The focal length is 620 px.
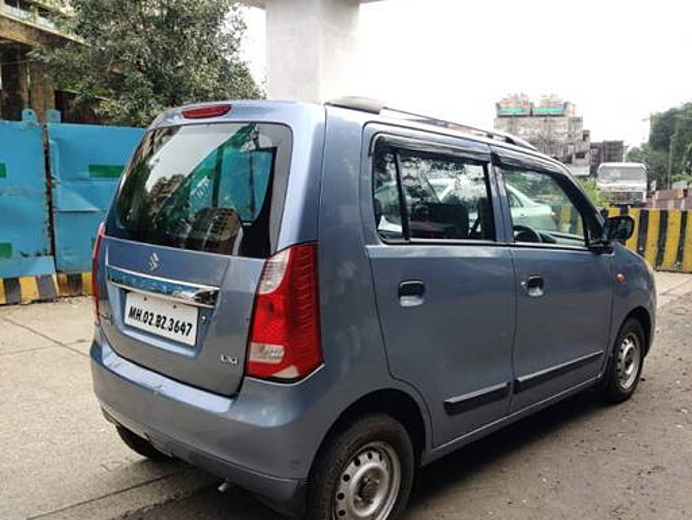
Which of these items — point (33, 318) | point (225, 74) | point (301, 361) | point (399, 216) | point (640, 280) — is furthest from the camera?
point (225, 74)

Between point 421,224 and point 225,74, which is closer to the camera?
point 421,224

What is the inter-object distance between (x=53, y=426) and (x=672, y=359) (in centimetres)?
543

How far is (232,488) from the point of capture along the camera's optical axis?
9.29 feet

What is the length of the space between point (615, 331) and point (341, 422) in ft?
8.67

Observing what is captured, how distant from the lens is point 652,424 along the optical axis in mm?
4240

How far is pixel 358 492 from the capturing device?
2587 mm

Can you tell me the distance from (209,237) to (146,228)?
1.50 ft

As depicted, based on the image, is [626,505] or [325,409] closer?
[325,409]

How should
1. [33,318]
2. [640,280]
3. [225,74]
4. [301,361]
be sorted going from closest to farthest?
1. [301,361]
2. [640,280]
3. [33,318]
4. [225,74]

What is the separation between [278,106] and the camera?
8.23 ft

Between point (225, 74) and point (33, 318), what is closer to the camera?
point (33, 318)

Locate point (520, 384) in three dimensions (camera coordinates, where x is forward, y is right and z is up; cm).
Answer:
(335, 95, -68)

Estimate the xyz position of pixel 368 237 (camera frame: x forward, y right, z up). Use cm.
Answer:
(252, 9, 9)

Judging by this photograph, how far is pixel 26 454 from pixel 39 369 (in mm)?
1576

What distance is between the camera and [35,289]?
715 cm

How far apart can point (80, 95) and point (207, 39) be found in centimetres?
359

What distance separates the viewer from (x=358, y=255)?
246 centimetres

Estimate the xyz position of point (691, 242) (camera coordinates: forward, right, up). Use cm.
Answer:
(1126, 630, 32)

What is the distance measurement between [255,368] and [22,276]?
19.3ft

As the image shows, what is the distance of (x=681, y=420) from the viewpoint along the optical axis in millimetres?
4330

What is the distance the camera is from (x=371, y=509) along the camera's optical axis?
2.64m

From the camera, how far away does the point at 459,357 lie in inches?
115
